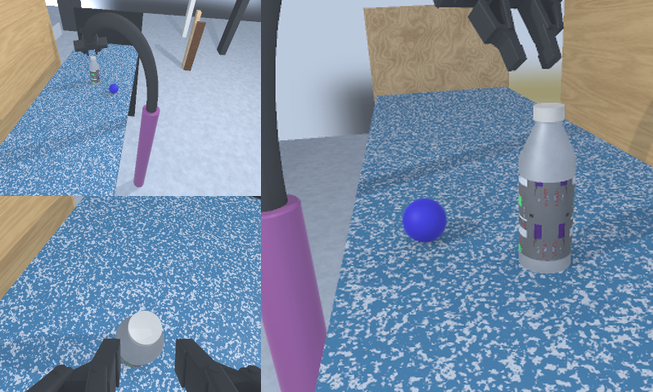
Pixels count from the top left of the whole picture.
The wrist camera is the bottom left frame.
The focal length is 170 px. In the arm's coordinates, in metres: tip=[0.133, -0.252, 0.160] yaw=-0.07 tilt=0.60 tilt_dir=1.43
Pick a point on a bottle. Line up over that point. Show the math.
Bottle: at (141, 335)
Where the gripper would land if it went straight down: (137, 362)
Error right in the picture ≈ 0.001 m
Error up in the picture ≈ 0.019 m
Picture right, in the arm's axes = (cos(yaw), sin(yaw)) = (cos(-0.07), sin(-0.07)) = (0.998, -0.070)
Picture up, in the arm's axes = (-sin(yaw), cos(yaw)) = (0.070, 0.998)
Move = error right × picture right + error up × picture up = 0.001 × (0.998, -0.070) + 0.019 × (0.070, 0.998) = (0.002, 0.019) m
Target = tip + move = (0.133, -0.252) + (0.002, 0.019) = (0.135, -0.233) m
Distance to move = √(0.002² + 0.019²) = 0.019 m
Lined up to begin with (within 0.02 m)? 0.019 < 0.02, so yes
